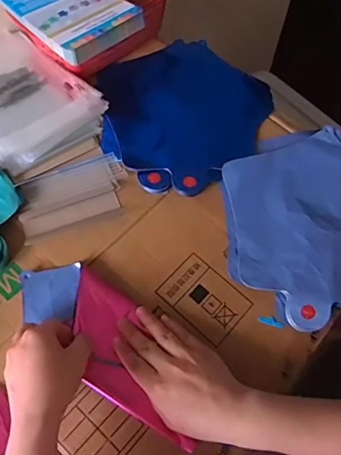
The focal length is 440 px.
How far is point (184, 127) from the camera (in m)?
0.58
